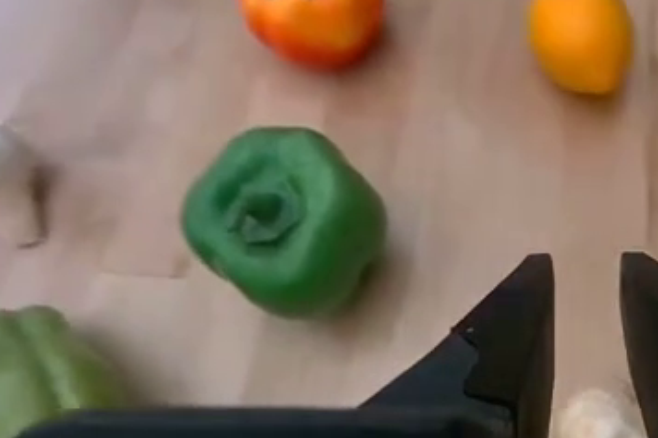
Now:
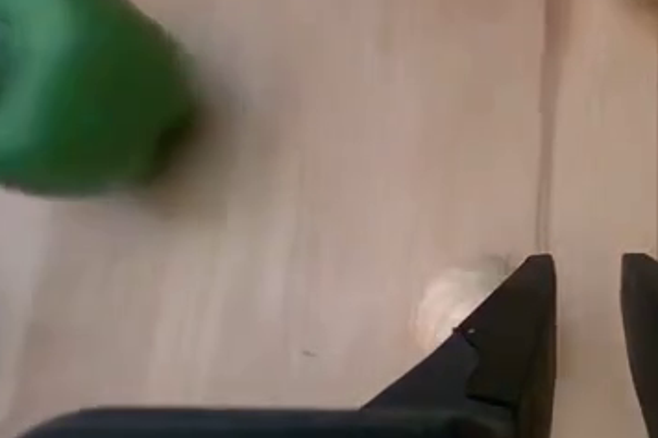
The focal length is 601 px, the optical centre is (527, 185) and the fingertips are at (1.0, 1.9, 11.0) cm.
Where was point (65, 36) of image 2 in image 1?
[331, 201]
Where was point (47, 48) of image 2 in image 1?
[320, 210]
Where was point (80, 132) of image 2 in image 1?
[325, 268]
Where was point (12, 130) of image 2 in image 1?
[288, 265]
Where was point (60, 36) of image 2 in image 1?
[328, 201]
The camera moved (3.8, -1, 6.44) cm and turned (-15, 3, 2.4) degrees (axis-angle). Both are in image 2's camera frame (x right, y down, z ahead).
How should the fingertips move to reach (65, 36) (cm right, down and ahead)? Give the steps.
Match in image 1: (331, 201)
Lens distortion: small
Corrected for the turn = (331, 201) rotated by (15, -3, -2.4) degrees = (287, 49)
Shift in x = 287 − 65 = 222 px
Pixels from centre = 287 − 527 = -240 px
Depth = (focal length × move right − pixels from centre × move ahead) ÷ shift = (601 × 3.8 − (-240) × 6.44) ÷ 222 = (2283.8 − (-1545.6)) ÷ 222 = 3829.4 ÷ 222 = 17.2 cm
Right of the camera ≈ -13.4 cm
Down from the camera ≈ -4.4 cm
Offset = (right, down, depth) − fingertips = (-13.4, -4.4, 17.2) − (1.0, 1.9, 11.0) = (-14.4, -6.3, 6.2) cm
Between the fingers? no
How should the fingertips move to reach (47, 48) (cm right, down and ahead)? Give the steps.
Match in image 1: (320, 210)
Lens distortion: small
Corrected for the turn = (320, 210) rotated by (15, -3, -2.4) degrees = (277, 59)
Shift in x = 277 − 47 = 230 px
Pixels from centre = 277 − 527 = -250 px
Depth = (focal length × move right − pixels from centre × move ahead) ÷ shift = (601 × 3.8 − (-250) × 6.44) ÷ 230 = (2283.8 − (-1610)) ÷ 230 = 3893.8 ÷ 230 = 16.9 cm
Right of the camera ≈ -13.7 cm
Down from the camera ≈ -3.9 cm
Offset = (right, down, depth) − fingertips = (-13.7, -3.9, 16.9) − (1.0, 1.9, 11.0) = (-14.7, -5.8, 5.9) cm
Between the fingers? no
